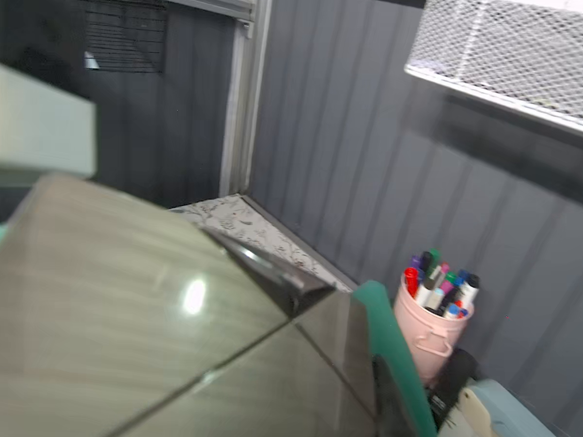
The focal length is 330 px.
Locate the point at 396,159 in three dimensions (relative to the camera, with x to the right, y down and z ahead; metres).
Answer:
(0.169, -0.088, 0.496)

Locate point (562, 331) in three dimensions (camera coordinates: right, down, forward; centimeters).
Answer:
(33.6, 13.1, 37.3)

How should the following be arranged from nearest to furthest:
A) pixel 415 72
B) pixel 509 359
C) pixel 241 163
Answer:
1. pixel 415 72
2. pixel 509 359
3. pixel 241 163

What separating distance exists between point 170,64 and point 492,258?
24.25 inches

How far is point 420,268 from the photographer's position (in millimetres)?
409

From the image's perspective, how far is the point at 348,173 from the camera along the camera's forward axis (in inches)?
22.61

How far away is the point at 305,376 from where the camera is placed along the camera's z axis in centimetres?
6.8

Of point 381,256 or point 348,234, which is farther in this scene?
point 348,234

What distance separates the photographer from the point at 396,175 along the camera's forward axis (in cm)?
50.2

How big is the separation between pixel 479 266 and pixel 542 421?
0.665 feet

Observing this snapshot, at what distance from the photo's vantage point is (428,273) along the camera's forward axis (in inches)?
16.29

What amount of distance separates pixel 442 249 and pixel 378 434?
0.452 m

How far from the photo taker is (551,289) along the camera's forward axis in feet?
1.218

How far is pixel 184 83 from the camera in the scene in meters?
0.643

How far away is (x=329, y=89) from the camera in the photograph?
566 mm

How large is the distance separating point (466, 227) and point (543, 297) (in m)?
0.120

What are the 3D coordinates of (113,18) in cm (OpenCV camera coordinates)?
(-26.0, -27.9, 50.3)

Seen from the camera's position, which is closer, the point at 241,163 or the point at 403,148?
the point at 403,148

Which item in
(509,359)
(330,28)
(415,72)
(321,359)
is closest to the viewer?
(321,359)

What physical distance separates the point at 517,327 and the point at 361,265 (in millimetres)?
258

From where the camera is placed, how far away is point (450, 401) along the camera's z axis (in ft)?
1.252

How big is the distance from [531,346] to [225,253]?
19.31 inches

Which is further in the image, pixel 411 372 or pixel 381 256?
pixel 381 256
